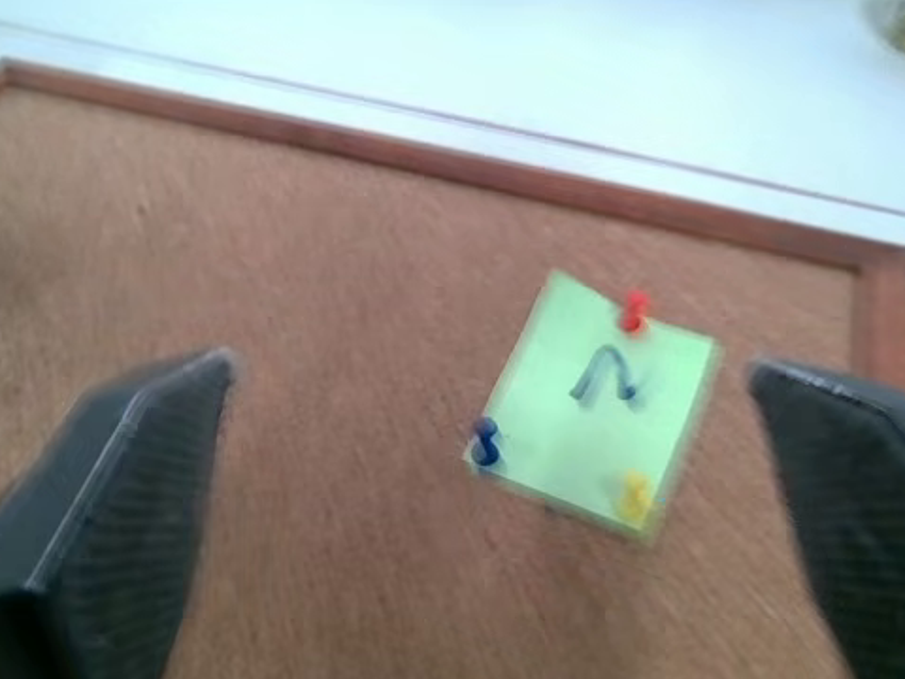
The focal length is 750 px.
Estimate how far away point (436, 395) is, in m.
0.219
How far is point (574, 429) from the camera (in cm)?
20.7
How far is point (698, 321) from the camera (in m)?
0.233
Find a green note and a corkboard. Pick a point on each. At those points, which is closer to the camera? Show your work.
Green note: pixel (572, 451), depth ≈ 20.3 cm
Corkboard: pixel (400, 630), depth ≈ 17.2 cm
Comparison: 17.2 < 20.3
Closer: corkboard
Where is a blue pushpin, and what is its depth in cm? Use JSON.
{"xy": [485, 455], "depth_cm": 20.2}
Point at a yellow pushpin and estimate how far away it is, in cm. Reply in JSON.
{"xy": [636, 498], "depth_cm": 19.2}
